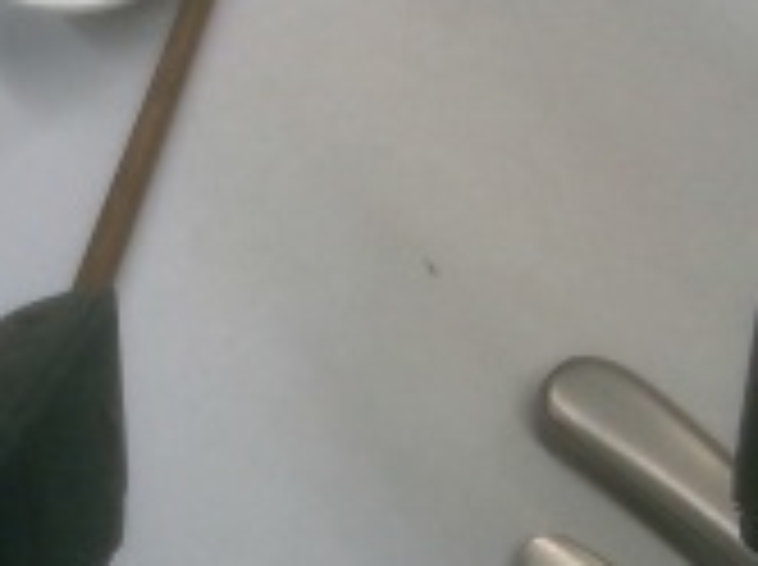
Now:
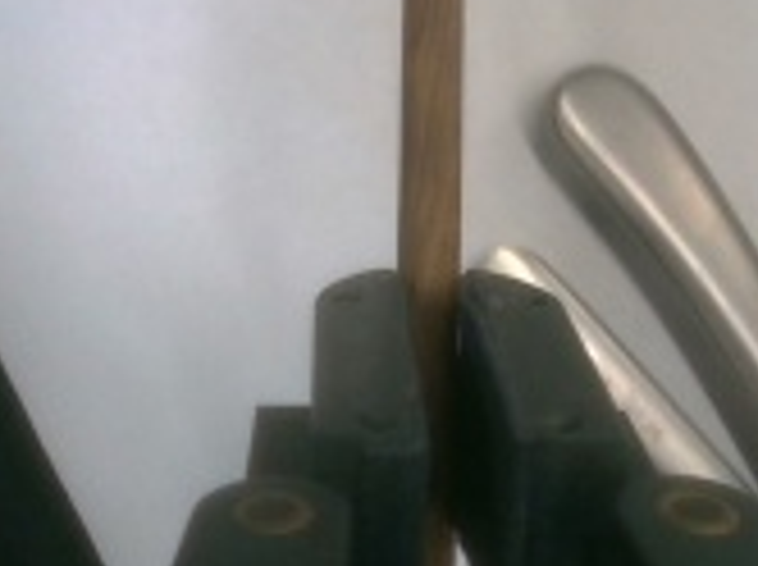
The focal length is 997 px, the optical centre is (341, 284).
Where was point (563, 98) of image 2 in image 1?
[553, 392]
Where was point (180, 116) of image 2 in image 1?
[230, 483]
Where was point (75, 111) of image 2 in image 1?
[140, 499]
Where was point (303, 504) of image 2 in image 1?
on the gripper
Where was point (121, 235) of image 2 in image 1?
out of view
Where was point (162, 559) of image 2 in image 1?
out of view
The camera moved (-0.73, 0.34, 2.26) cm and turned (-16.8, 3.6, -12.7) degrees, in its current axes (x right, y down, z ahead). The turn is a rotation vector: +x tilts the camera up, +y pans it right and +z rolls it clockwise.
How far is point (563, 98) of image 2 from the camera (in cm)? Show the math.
Match in image 1: (553, 392)
Lens distortion: small
Corrected for the turn = (553, 392) rotated by (16.8, -3.6, 12.7) degrees = (493, 137)
Disparity in x = 493 - 563 = -70 px
Pixels from centre = 493 - 341 = 152 px
Depth = (focal length * move right - pixels from centre * move ahead) / disparity = (997 * (-0.73) - 152 * 2.26) / (-70) = (-727.81 - 343.52) / (-70) = -1071.33 / (-70) = 15.3 cm
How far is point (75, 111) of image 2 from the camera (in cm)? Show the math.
Match in image 1: (140, 499)
Lens distortion: small
Corrected for the turn = (140, 499) rotated by (16.8, -3.6, 12.7) degrees = (67, 150)
Disparity in y = 150 - 111 = 39 px
Pixels from centre = 150 - 284 = -134 px
Depth = (focal length * move down - pixels from centre * move ahead) / disparity = (997 * 0.34 - (-134) * 2.26) / 39 = (338.98 - (-302.84)) / 39 = 641.82 / 39 = 16.5 cm
